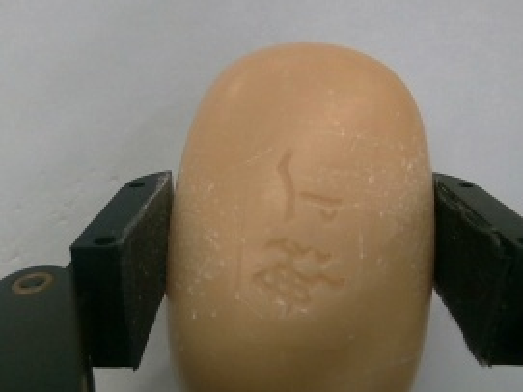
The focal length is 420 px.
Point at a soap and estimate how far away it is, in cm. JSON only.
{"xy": [302, 242], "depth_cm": 8.2}
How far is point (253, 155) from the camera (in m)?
0.088
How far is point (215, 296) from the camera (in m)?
0.083
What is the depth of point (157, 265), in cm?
9.0
